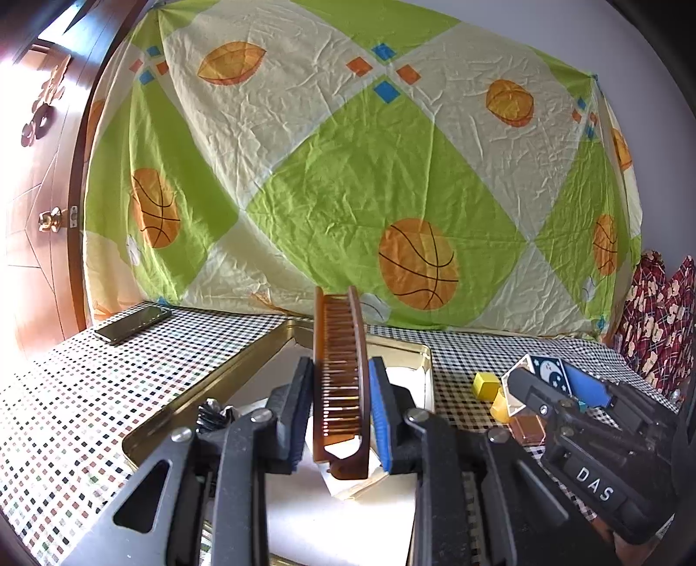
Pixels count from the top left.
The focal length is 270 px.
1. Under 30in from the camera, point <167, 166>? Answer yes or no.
yes
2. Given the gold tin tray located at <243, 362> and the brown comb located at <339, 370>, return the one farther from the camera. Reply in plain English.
Of the pair the gold tin tray located at <243, 362> and the brown comb located at <339, 370>, the one farther out is the gold tin tray.
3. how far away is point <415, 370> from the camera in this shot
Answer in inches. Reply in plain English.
Point <415, 370> appears at a camera distance of 12.9in.
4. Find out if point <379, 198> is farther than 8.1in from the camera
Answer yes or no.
yes
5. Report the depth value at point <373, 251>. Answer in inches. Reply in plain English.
The camera sees point <373, 251> at a depth of 17.0in.
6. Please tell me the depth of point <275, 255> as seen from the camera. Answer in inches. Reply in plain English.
The camera depth at point <275, 255> is 17.9in.
